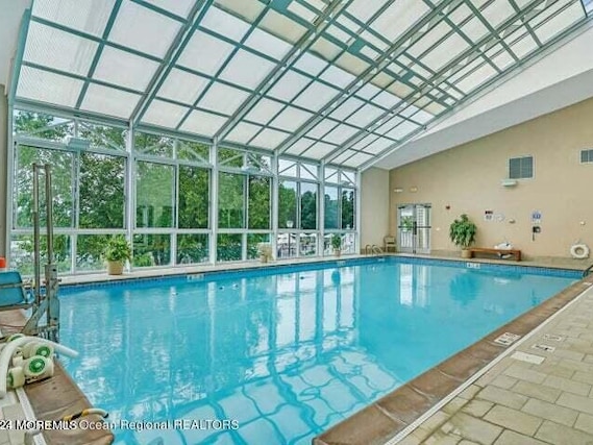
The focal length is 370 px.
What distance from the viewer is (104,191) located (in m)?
8.08

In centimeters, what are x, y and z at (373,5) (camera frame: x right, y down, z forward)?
(142, -400, 674)

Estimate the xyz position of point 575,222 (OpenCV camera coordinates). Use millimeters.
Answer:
(7961, 0, 10277)

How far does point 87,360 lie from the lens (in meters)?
3.89

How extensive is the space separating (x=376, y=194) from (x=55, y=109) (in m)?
10.5

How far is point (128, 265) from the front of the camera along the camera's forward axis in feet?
27.4

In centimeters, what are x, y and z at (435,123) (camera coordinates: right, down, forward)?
(436, -311, 1145)

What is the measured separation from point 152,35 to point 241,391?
5916 mm

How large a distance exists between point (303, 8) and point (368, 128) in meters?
4.94

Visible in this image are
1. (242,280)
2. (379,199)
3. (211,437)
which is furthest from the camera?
(379,199)

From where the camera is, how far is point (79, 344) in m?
4.36

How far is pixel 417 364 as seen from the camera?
3.75 m

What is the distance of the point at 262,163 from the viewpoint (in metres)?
10.9

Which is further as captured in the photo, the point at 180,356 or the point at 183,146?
the point at 183,146

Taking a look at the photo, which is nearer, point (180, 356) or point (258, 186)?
point (180, 356)

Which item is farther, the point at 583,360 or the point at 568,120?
the point at 568,120

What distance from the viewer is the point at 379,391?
125 inches

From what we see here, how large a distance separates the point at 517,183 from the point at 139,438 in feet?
40.2

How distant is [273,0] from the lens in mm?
6109

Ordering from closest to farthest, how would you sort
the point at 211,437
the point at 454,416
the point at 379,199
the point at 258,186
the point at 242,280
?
the point at 454,416, the point at 211,437, the point at 242,280, the point at 258,186, the point at 379,199

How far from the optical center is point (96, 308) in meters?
5.99

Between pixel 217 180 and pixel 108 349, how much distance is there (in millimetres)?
6115

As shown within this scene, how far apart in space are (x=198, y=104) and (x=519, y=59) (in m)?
8.19
